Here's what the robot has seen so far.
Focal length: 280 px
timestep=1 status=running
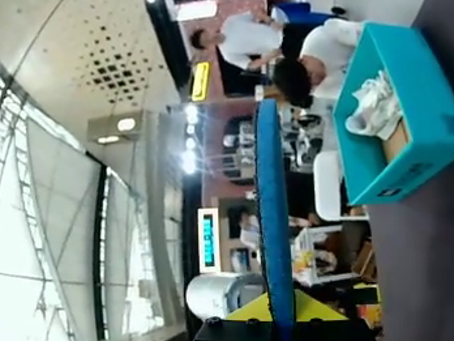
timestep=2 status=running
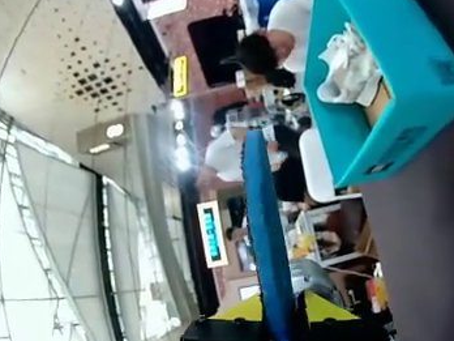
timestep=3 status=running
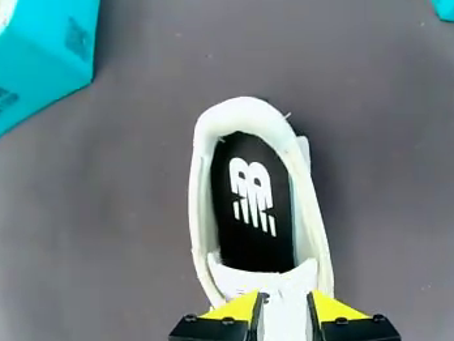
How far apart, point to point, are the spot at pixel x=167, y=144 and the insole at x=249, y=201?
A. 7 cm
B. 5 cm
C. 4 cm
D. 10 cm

D

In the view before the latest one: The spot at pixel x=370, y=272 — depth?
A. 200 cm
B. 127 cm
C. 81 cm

A

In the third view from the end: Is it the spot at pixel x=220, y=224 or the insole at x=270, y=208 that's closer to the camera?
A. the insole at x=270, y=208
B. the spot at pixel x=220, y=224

A

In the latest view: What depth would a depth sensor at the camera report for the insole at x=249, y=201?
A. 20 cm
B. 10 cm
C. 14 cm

A

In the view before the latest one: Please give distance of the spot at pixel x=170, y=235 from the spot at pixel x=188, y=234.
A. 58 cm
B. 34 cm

A

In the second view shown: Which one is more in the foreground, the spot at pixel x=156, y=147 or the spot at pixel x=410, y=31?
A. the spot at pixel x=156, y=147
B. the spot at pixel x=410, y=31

B

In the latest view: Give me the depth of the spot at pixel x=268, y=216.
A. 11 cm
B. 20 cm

B

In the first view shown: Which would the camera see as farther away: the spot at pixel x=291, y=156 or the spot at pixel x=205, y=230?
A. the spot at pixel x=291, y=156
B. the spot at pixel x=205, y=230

B

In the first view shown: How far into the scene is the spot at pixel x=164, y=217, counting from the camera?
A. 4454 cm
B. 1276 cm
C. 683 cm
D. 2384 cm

C

